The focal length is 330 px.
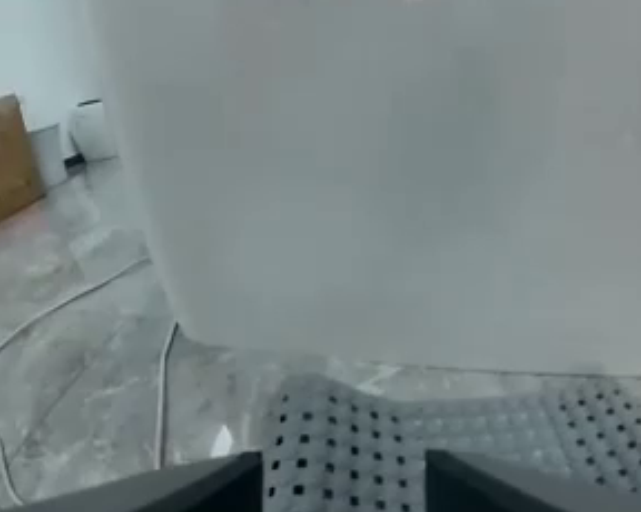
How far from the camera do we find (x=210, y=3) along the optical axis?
29.3cm

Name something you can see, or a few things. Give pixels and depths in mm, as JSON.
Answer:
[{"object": "bathtub", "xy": [506, 123], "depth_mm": 283}]

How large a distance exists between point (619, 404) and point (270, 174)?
51.4 centimetres

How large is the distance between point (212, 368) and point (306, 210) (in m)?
0.28

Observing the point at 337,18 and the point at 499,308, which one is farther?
the point at 499,308

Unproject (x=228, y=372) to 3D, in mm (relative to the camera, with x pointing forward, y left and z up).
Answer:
(462, 136, -168)

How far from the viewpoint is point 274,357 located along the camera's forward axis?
48.2 cm

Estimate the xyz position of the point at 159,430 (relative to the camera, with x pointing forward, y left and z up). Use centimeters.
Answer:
(37.7, 21.1, -22.0)

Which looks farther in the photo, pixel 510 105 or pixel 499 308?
pixel 499 308

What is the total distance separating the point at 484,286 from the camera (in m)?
0.36

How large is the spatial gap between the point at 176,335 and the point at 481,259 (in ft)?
1.60

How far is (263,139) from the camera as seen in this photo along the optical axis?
13.73 inches

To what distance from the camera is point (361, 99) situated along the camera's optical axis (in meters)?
0.31

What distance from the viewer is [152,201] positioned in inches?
16.56

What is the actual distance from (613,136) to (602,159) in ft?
0.08

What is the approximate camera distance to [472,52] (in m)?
0.26

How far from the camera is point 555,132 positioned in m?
0.27

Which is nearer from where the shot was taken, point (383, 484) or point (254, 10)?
point (383, 484)
